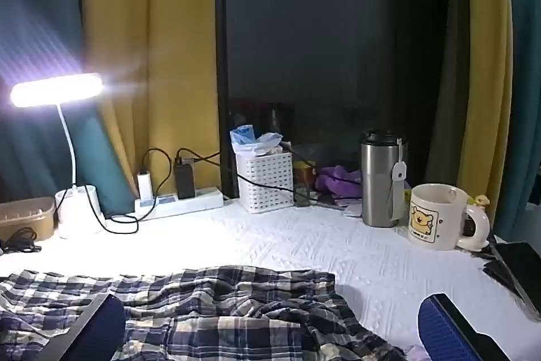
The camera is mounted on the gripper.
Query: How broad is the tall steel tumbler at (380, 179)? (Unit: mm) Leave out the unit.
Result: 76
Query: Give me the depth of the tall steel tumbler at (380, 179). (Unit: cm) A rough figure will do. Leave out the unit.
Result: 57
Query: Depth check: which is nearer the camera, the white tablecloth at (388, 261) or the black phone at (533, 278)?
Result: black phone
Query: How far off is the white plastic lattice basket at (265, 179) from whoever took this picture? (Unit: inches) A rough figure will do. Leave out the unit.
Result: 27
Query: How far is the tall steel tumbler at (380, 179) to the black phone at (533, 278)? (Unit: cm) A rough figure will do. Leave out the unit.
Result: 30
